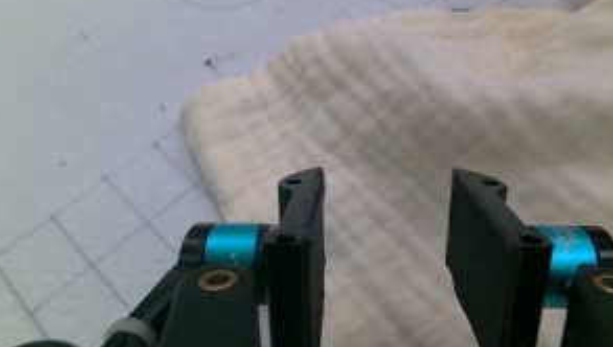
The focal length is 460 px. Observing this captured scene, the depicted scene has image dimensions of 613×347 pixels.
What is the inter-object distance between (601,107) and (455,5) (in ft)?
0.332

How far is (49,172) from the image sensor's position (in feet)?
0.535

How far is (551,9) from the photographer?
0.191m

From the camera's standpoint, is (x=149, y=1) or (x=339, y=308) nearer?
(x=339, y=308)

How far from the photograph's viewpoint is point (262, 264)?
3.17 inches

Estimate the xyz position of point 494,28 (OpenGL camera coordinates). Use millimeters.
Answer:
(79, 61, -185)

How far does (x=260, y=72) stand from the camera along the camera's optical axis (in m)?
0.182

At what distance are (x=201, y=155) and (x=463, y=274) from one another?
0.105 meters

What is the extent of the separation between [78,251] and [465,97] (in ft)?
0.416

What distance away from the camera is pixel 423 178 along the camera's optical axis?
13.5 centimetres

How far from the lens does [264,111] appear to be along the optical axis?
0.560ft

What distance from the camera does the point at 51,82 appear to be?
0.187 m

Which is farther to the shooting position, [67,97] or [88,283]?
[67,97]

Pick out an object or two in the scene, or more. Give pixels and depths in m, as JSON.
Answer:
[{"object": "cloth", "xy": [528, 93], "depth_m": 0.127}]

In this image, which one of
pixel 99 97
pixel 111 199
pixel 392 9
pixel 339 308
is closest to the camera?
pixel 339 308

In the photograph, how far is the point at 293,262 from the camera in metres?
0.074

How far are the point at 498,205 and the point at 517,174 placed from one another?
0.052 meters

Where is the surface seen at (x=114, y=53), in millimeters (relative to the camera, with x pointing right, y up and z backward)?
(-78, 49, -195)
